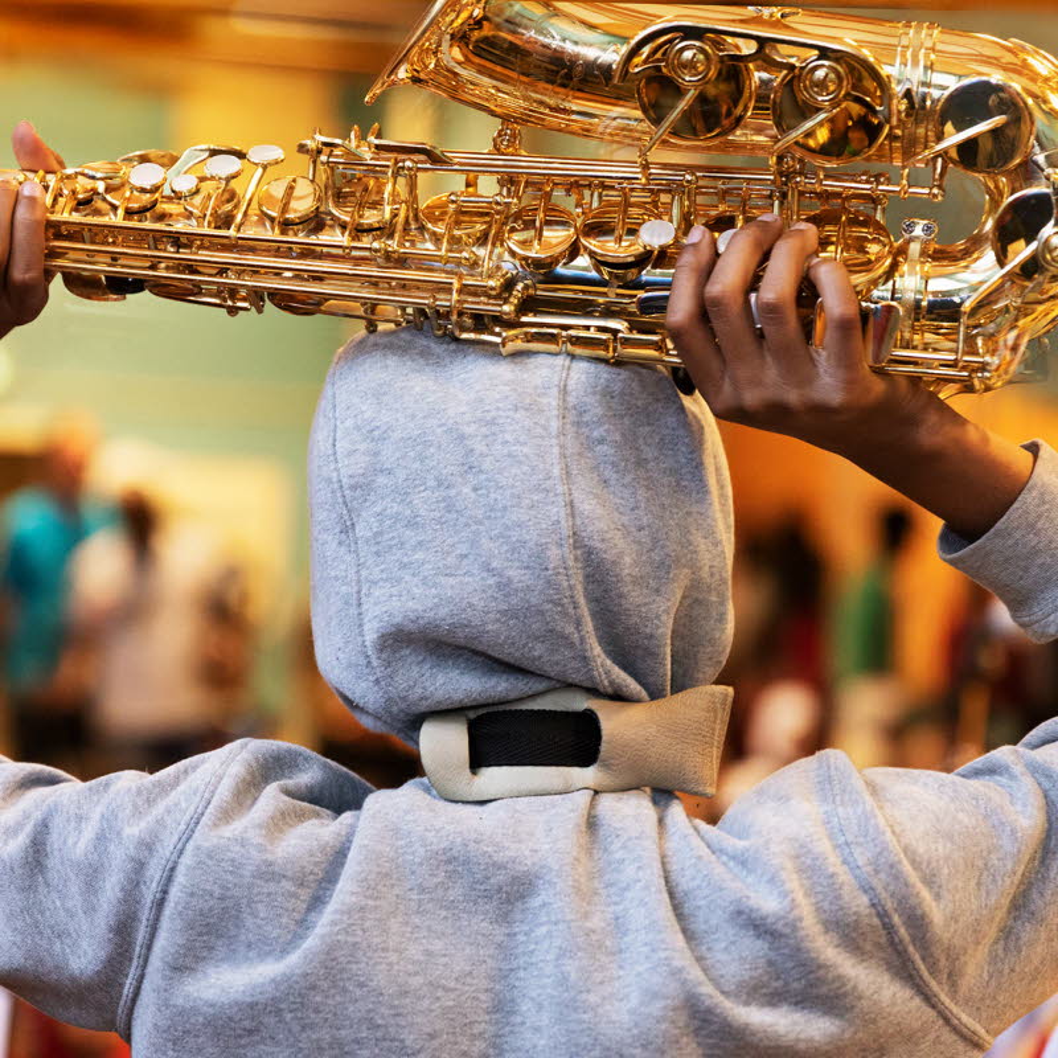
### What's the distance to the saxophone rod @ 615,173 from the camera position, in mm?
I'd estimate 1026 mm.

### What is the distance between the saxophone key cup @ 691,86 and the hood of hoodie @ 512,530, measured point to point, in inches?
About 8.8 in, straight-line.

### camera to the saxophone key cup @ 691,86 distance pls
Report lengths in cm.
96.9 cm, roughly.

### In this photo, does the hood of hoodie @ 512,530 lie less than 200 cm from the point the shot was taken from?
Yes.

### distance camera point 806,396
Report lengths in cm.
Somewhere near 94.2 cm.

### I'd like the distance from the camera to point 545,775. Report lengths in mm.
It's 957 mm away.

